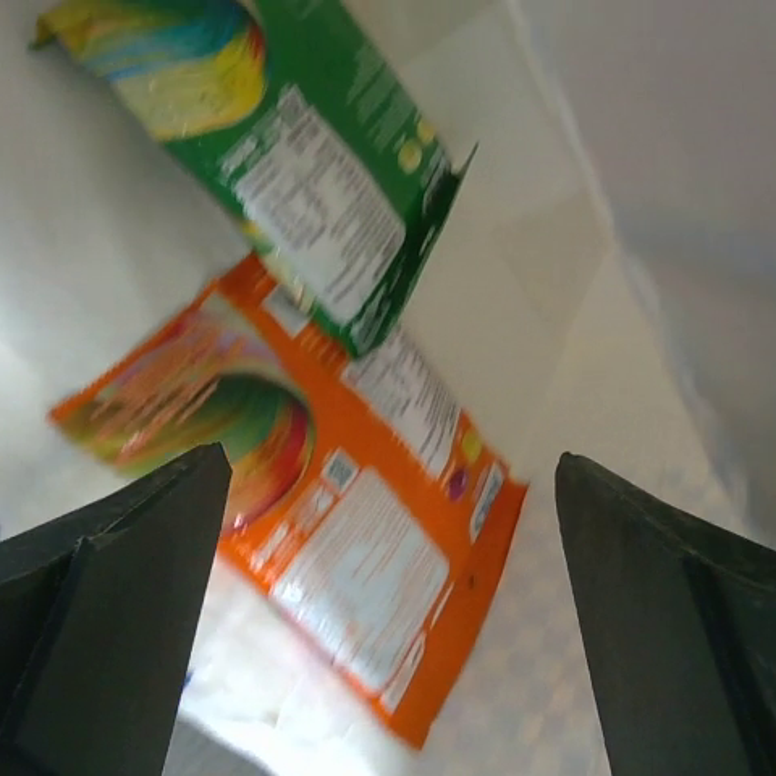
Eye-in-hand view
**Question:** Lateral shift needed to align the end effector with the bagged orange pouch at (374, 510) in mm?
**Answer:** 7 mm left

**Question:** From the wrist camera view, how far is the green snack pouch at (274, 101) from the fingertips in mm?
**Answer:** 146 mm

**Question:** How much further along its pointing direction must the tool tip go to reach the level of the bagged orange pouch at (374, 510) in mm?
**Answer:** 39 mm

